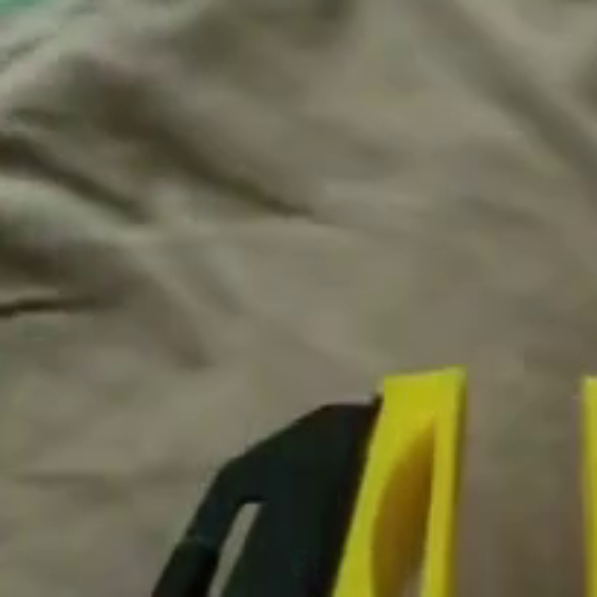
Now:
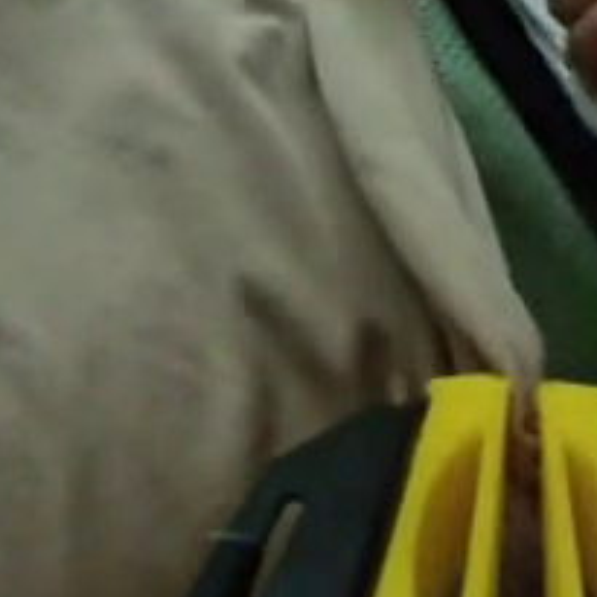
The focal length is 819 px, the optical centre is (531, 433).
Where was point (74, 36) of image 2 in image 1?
[392, 91]
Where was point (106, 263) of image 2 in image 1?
[503, 347]
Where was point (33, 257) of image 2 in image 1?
[430, 353]
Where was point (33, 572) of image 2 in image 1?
out of view
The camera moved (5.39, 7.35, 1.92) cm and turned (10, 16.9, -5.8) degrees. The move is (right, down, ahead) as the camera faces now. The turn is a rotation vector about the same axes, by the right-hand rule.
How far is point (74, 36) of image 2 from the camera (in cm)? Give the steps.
In image 1: (392, 91)
Lens distortion: too large to triangulate
Estimated depth ≈ 29.2 cm
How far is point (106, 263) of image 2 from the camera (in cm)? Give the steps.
In image 1: (503, 347)
Lens distortion: too large to triangulate
Estimated depth ≈ 26.1 cm
